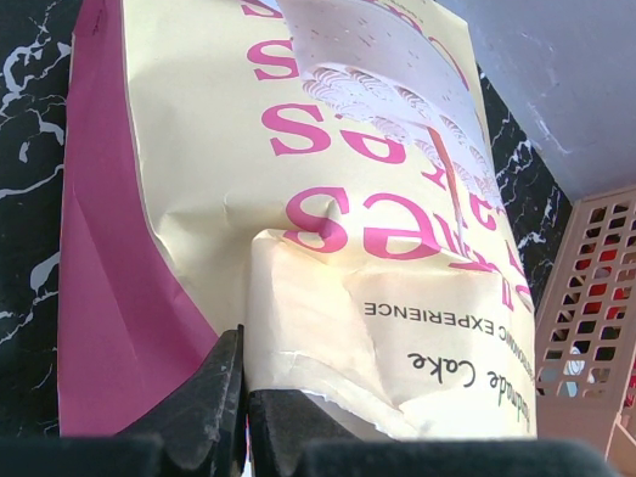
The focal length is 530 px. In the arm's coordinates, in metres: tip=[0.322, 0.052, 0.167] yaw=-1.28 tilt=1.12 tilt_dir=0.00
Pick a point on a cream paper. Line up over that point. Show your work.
Cream paper: at (324, 209)
Going straight down, the gripper lands at: (245, 345)
Offset right in the image ≈ 0.009 m
Offset up in the image ≈ 0.034 m
Image right, in the arm's axes = (cos(yaw), sin(yaw)) = (cos(-1.28), sin(-1.28)) = (0.287, -0.958)
Image up, in the arm's axes = (-sin(yaw), cos(yaw)) = (0.958, 0.287)
Move = offset right * image right + offset up * image up = 0.009 * (0.287, -0.958) + 0.034 * (0.958, 0.287) = (0.035, 0.001) m
Goal = tip + move = (0.322, 0.052) + (0.035, 0.001) = (0.357, 0.053) m
Length of the move = sqrt(0.035^2 + 0.001^2) = 0.035 m
Already lined up (within 0.02 m)? 0.035 >= 0.02, so no
